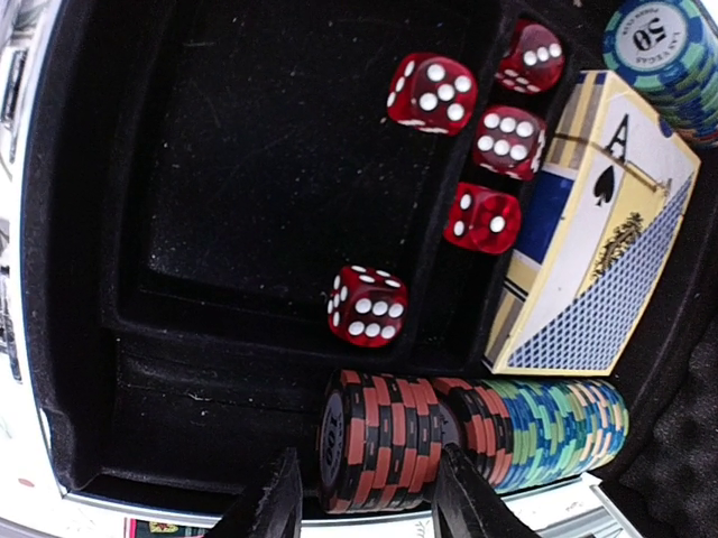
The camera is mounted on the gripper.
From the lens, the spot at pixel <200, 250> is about 8.7 cm away.
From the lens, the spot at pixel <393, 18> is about 8.0 cm away.
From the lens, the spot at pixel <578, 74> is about 8.5 cm away.
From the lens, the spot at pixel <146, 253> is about 8.3 cm away.
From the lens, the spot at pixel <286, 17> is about 7.4 cm away.
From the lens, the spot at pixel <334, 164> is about 9.0 cm away.
